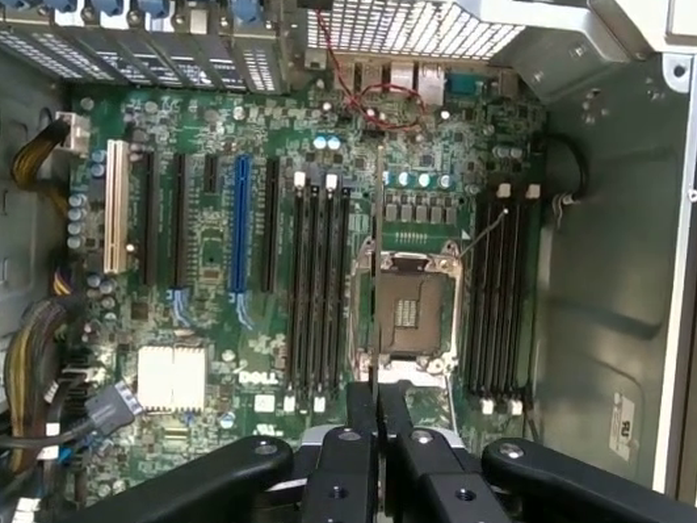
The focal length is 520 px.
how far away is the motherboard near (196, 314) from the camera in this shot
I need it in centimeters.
~35.2 cm
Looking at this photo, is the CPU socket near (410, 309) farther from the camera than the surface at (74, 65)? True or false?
true
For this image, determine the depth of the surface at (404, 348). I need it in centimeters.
~36.7 cm
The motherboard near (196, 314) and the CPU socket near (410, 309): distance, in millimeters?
~148 mm
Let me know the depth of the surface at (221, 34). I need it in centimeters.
~23.7 cm
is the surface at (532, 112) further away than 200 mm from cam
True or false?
true
